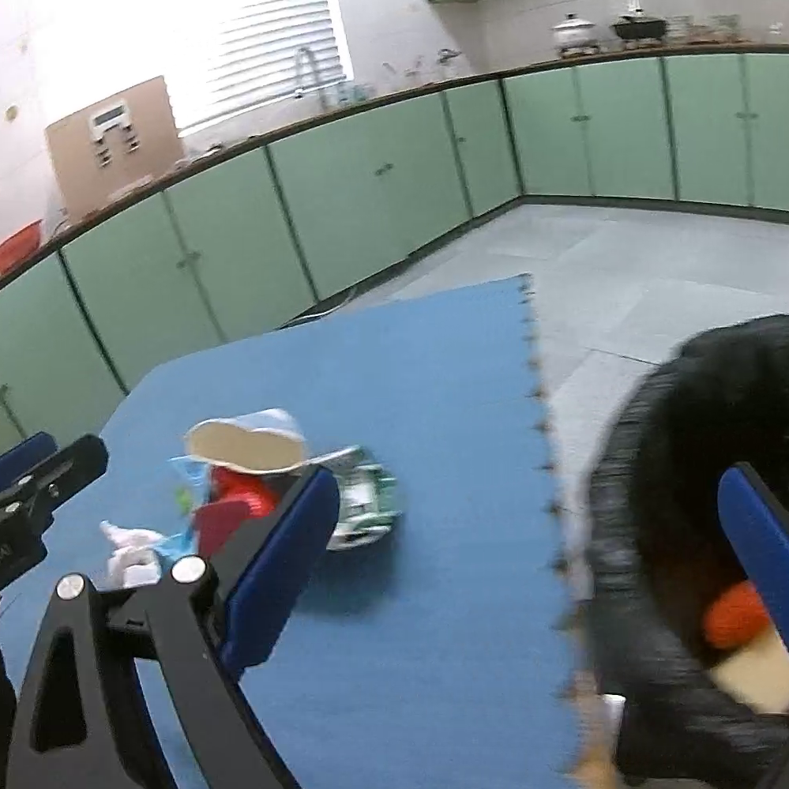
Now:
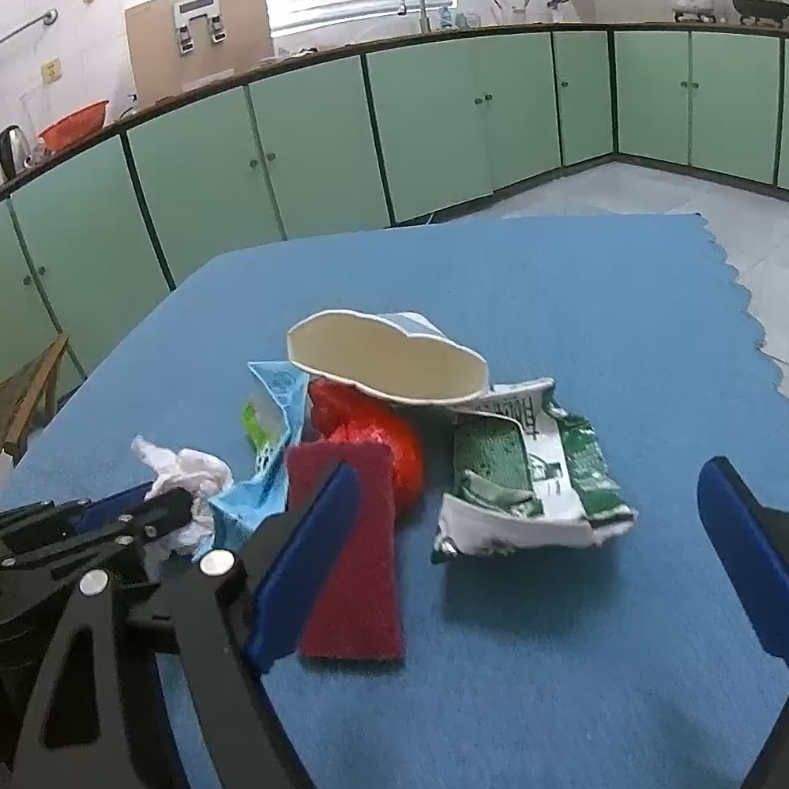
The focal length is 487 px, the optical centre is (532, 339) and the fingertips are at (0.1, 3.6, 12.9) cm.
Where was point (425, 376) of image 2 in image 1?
[270, 455]
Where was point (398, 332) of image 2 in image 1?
[245, 430]
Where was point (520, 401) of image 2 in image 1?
[339, 463]
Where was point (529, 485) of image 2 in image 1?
[344, 519]
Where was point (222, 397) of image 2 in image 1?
[156, 486]
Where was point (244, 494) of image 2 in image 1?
[174, 542]
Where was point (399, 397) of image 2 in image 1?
[253, 470]
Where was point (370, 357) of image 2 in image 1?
[236, 447]
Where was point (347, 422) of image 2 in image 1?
[232, 489]
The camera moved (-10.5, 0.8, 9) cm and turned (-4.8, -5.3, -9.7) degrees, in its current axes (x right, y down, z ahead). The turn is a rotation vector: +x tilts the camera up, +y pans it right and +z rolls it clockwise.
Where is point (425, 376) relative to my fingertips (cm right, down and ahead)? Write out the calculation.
In image 1: (270, 455)
Lens distortion: too large to triangulate
Estimated depth: about 19.0 cm
Right of the camera = (x - centre x) * depth / focal length = (425 - 532) * 19.0 / 487 = -4.2 cm
Down from the camera = (y - centre y) * depth / focal length = (376 - 339) * 19.0 / 487 = 1.4 cm
From the fingertips = (right, down, depth) - fingertips = (-4.2, 1.4, 19.0) - (0.1, 3.6, 12.9) = (-4.3, -2.2, 6.1) cm
Between the fingers? no
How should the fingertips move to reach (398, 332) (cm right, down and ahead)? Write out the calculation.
In image 1: (245, 430)
Lens distortion: too large to triangulate
Estimated depth: about 18.8 cm
Right of the camera = (x - centre x) * depth / focal length = (398 - 532) * 18.8 / 487 = -5.2 cm
Down from the camera = (y - centre y) * depth / focal length = (332 - 339) * 18.8 / 487 = -0.3 cm
From the fingertips = (right, down, depth) - fingertips = (-5.2, -0.3, 18.8) - (0.1, 3.6, 12.9) = (-5.3, -3.9, 5.9) cm
Between the fingers? no
